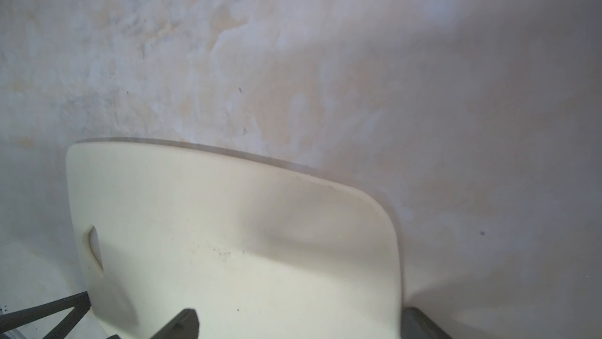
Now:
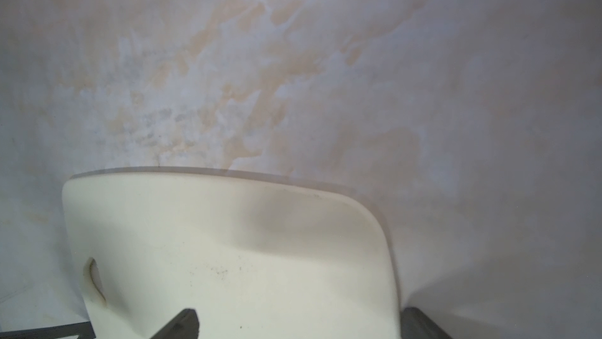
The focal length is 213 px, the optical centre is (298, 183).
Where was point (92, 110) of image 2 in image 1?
[79, 3]
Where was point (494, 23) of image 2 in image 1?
out of view
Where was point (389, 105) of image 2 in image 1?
out of view
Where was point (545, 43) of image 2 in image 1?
out of view
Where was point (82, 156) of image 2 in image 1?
[68, 60]
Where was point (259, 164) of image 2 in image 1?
[244, 33]
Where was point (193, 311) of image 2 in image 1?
on the gripper
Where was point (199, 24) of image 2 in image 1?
out of view
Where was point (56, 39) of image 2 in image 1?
out of view
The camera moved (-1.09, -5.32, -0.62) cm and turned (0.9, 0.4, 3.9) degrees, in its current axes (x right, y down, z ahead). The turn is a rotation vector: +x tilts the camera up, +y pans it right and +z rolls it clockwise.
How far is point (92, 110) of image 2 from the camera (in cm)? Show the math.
Same point in image 1: (79, 3)
Lens distortion: small, but non-square pixels can throw off triangulation
Estimated depth ≈ 15.3 cm
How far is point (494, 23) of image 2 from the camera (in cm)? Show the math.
Same point in image 1: out of view, so can't triangulate
Estimated depth ≈ 6.5 cm
